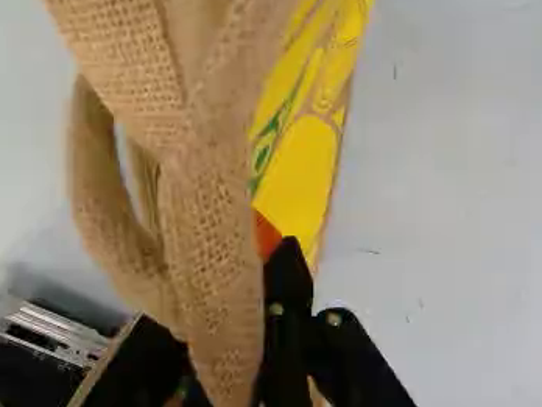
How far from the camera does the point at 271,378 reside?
0.114 meters

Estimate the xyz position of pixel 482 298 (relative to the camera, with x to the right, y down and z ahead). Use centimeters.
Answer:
(32.8, 14.5, 62.7)

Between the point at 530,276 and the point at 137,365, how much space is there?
659 millimetres

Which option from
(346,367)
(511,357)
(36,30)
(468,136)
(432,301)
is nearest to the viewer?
(346,367)

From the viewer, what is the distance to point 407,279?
1.965 feet

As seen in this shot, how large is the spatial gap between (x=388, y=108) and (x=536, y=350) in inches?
20.93

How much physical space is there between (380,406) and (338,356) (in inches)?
0.76

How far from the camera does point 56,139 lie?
1.499 ft

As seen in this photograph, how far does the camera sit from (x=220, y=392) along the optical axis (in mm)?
109

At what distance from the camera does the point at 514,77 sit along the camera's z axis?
44.6 centimetres

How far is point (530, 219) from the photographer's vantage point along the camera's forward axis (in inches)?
21.74

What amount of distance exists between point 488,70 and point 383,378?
1.460 feet

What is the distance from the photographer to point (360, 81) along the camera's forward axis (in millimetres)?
438

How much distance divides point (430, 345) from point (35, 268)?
65.2 cm

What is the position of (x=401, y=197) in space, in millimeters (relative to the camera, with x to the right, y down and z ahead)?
(175, -11, 523)

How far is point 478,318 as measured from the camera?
649mm

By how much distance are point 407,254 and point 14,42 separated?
0.586m

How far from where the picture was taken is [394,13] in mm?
401

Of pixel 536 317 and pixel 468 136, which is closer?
pixel 468 136

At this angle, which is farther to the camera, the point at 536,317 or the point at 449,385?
the point at 449,385

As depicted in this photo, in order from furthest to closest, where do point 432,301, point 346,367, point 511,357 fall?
point 511,357 → point 432,301 → point 346,367

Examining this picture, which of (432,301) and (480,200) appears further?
(432,301)

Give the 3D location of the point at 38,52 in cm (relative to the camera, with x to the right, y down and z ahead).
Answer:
(-27.1, -17.5, 40.0)
